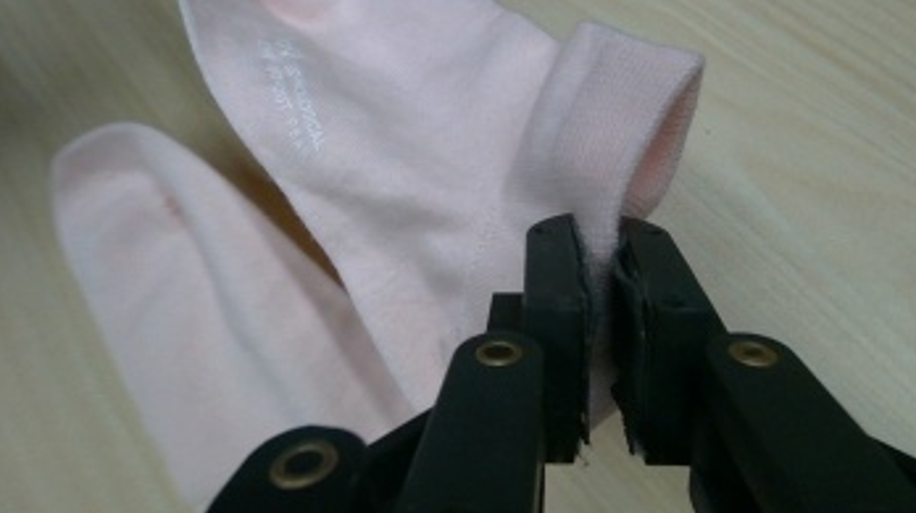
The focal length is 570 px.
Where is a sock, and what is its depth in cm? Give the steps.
Pixel: (248, 361)
Edge pixels: (109, 347), (299, 252)
Span in pixels = √((299 − 109)² + (347 − 252)²) = 212 px
Physical span ≈ 7.4 cm
Distance from the camera = focal length × physical span ÷ span in pixels = 570 × 7.4 ÷ 212 = 19.9 cm
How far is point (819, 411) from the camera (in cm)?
6.1
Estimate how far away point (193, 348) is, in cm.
19.1
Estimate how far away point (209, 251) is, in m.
0.200
